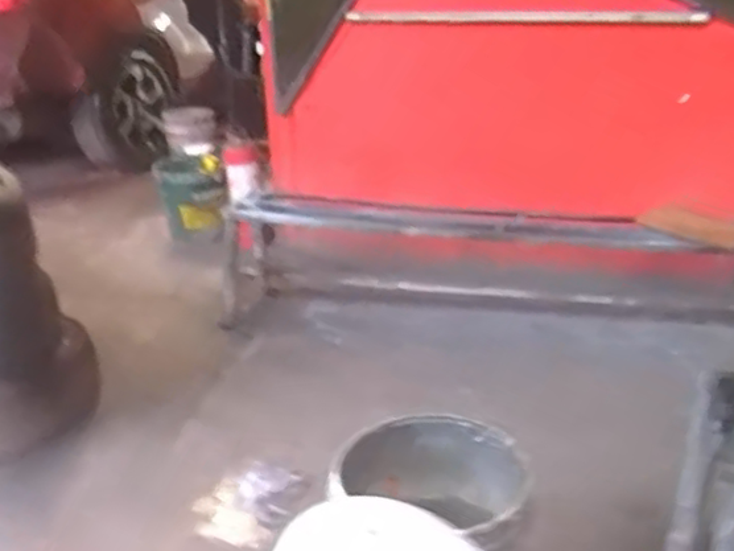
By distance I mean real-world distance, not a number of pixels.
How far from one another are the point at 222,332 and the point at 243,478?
29.36 inches

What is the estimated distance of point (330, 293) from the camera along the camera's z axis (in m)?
2.459

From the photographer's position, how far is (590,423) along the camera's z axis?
2.096m

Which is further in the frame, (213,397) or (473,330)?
(473,330)

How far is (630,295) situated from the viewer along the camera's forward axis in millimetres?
2180

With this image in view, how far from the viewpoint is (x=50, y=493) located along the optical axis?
166.1 cm

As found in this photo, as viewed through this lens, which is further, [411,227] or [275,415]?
[411,227]

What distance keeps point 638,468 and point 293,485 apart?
91.9 cm

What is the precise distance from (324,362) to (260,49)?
1208 mm

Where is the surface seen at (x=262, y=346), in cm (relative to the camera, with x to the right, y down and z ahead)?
(-30.9, 21.2, 230.5)

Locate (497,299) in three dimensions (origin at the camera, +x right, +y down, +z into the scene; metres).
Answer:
(0.399, 0.073, 2.300)

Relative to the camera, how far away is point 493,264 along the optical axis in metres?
2.230

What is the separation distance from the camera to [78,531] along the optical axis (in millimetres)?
1574

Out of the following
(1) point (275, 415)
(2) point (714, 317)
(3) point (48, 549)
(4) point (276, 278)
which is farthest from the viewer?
(4) point (276, 278)

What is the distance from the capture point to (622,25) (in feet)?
7.414

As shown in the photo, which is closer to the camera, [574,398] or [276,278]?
[574,398]

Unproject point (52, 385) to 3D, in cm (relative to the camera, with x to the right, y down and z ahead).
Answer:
(-74.1, 25.9, 187.7)

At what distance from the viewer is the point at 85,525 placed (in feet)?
5.206

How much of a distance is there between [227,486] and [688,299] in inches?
54.57

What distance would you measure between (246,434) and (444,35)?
1449 mm

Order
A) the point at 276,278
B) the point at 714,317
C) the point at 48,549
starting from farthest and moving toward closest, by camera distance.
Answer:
the point at 276,278 → the point at 714,317 → the point at 48,549

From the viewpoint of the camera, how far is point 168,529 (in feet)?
5.219

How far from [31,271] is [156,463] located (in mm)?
597
